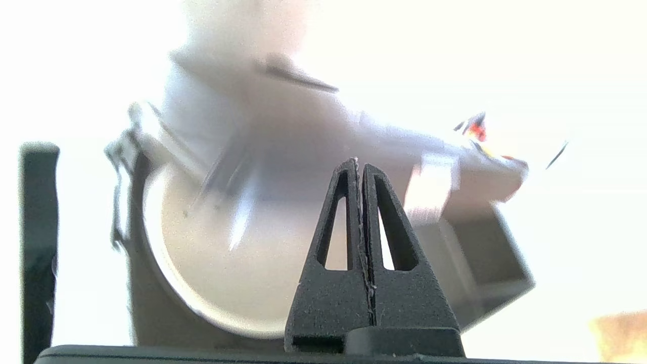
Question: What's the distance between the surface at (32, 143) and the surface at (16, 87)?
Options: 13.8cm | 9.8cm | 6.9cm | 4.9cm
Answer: 6.9cm

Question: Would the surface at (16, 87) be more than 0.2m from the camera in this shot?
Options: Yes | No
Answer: Yes

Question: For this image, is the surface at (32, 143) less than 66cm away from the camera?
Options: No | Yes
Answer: Yes

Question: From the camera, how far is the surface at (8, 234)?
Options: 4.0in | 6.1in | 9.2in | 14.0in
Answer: 14.0in

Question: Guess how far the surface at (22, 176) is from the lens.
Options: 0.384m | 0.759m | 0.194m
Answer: 0.384m

